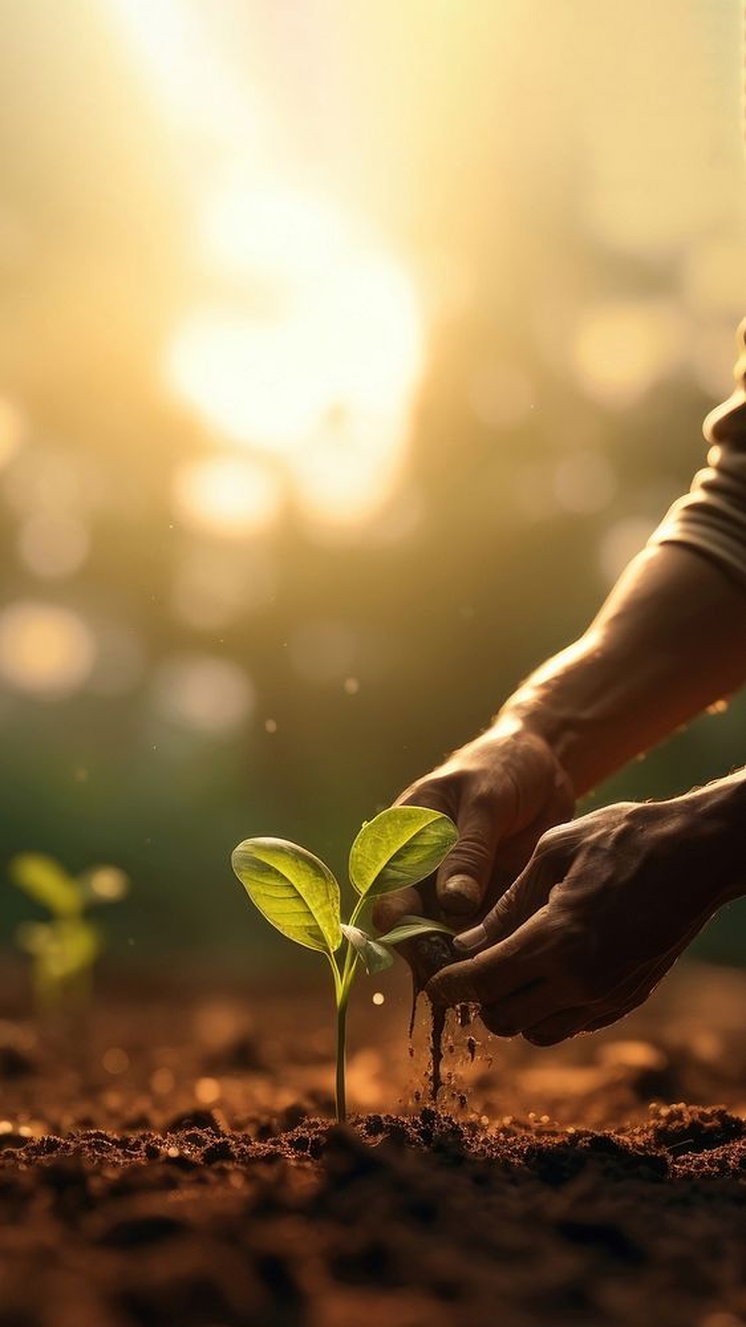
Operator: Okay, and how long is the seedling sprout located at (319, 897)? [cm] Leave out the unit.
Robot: 16.3
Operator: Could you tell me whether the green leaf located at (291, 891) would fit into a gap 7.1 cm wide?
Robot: yes
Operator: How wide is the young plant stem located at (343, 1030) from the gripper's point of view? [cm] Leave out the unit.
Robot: 0.4
